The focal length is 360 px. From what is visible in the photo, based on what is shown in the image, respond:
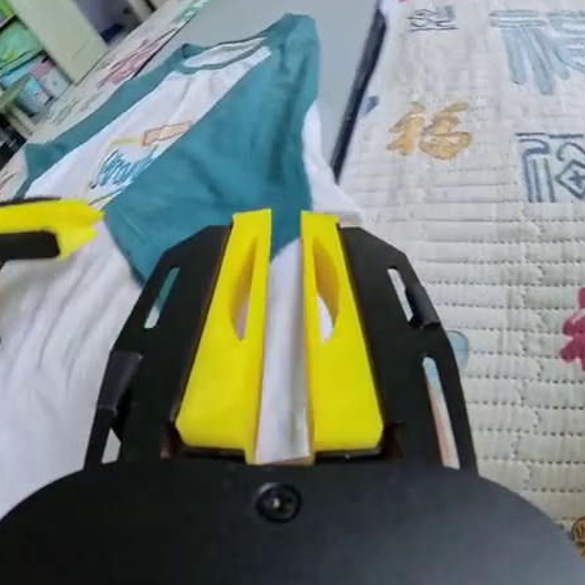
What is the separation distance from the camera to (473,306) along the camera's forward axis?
0.923 feet

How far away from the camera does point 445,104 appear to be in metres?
0.374

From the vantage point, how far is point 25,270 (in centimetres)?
51.8

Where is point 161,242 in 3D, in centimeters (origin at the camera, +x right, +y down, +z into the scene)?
(-15.6, -5.7, 41.4)

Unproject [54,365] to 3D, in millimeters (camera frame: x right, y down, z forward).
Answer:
(-288, 100, 390)

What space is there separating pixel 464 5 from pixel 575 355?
0.576 metres

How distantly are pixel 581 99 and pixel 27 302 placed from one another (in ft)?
2.614

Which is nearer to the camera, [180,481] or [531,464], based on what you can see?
[180,481]

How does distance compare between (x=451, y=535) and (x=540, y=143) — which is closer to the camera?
(x=451, y=535)

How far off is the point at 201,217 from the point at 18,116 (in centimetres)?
353.2

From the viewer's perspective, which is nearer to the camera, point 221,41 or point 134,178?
point 134,178

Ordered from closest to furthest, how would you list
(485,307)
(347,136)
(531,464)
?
1. (531,464)
2. (485,307)
3. (347,136)

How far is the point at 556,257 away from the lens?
0.265 meters

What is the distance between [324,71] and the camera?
0.455 m

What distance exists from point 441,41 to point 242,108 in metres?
0.317

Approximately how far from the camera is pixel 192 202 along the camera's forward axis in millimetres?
424

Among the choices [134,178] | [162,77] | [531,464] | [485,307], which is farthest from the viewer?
[162,77]

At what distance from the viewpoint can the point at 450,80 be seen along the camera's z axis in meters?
0.386

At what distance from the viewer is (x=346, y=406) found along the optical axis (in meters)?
0.070

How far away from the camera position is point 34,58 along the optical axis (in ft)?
8.256

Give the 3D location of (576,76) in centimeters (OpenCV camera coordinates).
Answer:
(36.2, -24.9, 31.8)

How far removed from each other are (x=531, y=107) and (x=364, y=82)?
0.712 feet

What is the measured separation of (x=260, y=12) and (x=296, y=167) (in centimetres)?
63.7
